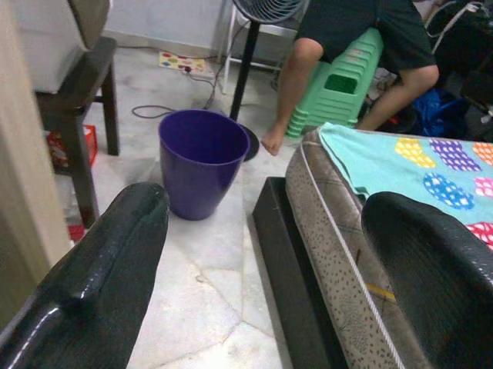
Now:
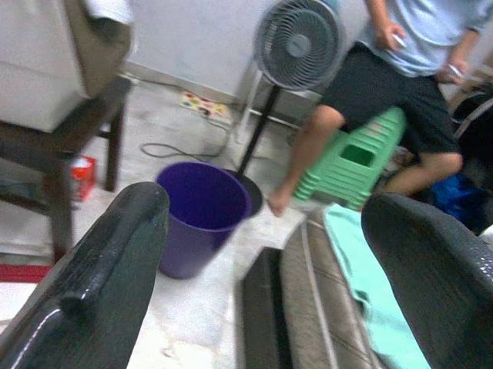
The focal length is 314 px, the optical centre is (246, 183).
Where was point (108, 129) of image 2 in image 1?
[100, 94]
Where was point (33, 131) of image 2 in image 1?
[41, 94]
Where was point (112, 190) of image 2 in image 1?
[116, 154]
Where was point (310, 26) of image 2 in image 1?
out of view
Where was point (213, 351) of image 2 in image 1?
[239, 272]
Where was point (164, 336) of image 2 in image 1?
[194, 267]
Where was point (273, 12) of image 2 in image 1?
out of view
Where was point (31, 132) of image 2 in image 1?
[40, 95]
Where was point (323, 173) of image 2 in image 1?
[311, 107]
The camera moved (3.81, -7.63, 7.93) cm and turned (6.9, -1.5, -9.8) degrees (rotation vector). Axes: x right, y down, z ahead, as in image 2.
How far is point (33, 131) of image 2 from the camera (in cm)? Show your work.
Same point in image 1: (41, 94)
Lens distortion: small
With the camera's turn undone = (41, 94) rotated by (-6.9, 1.5, 9.8) degrees = (73, 104)
Shift in x = 73 − 33 = 40 px
Pixels from centre = 73 − 246 = -173 px
Depth = (focal length × move right − pixels from centre × move ahead) / shift = (314 × 3.81 − (-173) × 7.93) / 40 = (1196.34 − (-1371.89)) / 40 = 2568.23 / 40 = 64.2 cm
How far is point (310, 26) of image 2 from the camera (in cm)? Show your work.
Same point in image 1: out of view, so can't triangulate
Depth ≈ 88.9 cm
